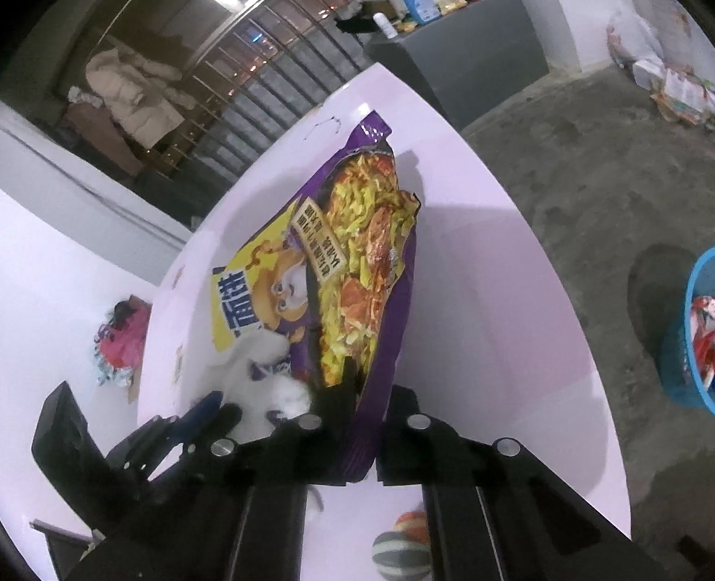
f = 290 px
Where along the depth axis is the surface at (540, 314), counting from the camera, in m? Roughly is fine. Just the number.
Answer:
0.12
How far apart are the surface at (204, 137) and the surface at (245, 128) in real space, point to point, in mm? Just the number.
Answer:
358
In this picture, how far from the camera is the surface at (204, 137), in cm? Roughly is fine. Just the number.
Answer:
187
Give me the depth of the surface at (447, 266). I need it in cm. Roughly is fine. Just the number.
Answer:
16
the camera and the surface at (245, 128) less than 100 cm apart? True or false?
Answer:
false
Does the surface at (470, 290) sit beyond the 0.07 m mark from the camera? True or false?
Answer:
true
